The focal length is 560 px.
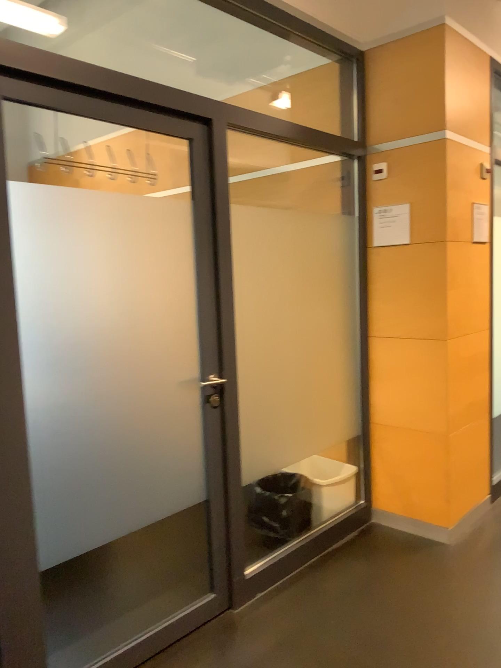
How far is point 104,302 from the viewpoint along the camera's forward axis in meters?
1.94

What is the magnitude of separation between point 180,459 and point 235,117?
1.42m

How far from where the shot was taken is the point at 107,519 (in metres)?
1.97

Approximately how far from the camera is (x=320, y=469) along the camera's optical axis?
3.37 m

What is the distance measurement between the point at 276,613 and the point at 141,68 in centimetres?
386

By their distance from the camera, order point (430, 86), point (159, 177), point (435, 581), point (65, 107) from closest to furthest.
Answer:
1. point (65, 107)
2. point (435, 581)
3. point (430, 86)
4. point (159, 177)

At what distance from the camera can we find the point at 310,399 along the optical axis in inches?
117

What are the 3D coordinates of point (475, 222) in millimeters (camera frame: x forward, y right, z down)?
(2986, 1199, -592)

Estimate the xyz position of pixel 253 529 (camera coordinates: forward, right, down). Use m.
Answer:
(3.03, 0.01, 1.08)

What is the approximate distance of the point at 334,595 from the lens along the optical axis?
2.48 meters

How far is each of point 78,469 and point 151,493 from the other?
337 millimetres

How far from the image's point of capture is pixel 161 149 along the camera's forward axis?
14.2ft

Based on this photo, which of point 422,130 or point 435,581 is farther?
point 422,130

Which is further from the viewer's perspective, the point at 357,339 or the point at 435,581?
the point at 357,339

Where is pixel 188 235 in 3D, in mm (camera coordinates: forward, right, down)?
(2215, -254, -387)

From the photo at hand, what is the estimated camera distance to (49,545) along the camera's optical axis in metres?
1.81

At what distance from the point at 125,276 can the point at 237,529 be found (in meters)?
1.20

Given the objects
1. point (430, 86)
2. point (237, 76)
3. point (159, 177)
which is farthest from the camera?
point (159, 177)

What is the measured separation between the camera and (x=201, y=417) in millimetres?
2303

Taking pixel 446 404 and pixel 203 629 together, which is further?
pixel 446 404

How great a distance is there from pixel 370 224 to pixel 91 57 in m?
2.77

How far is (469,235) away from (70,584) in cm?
267

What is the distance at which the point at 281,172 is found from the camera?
342cm
